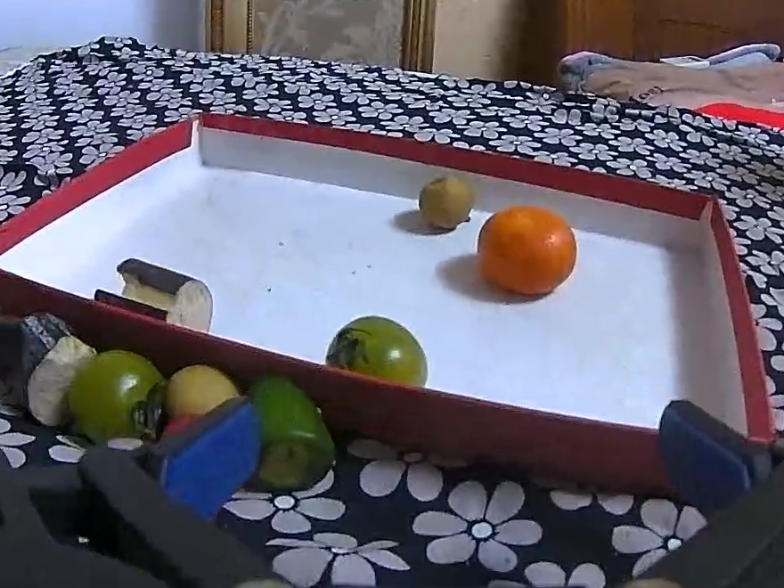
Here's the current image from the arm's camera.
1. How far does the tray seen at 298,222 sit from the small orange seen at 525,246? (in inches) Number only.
5.1
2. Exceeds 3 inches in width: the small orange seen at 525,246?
No.
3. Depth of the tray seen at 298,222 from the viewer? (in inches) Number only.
13.8
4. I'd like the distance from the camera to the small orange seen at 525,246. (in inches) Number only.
11.4
